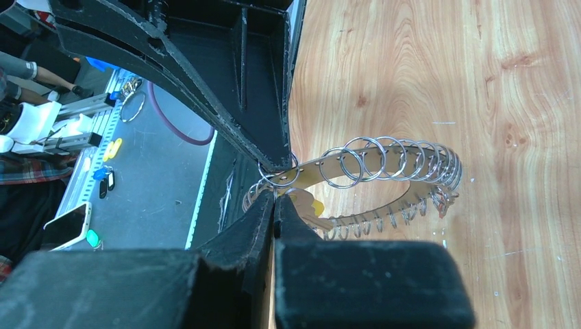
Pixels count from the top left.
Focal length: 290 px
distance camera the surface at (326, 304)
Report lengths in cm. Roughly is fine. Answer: 3 cm
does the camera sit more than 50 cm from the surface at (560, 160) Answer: no
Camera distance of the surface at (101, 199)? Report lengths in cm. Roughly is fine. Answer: 61 cm
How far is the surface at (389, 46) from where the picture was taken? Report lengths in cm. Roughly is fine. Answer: 40 cm
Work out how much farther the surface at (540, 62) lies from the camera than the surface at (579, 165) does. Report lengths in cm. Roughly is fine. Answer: 4 cm
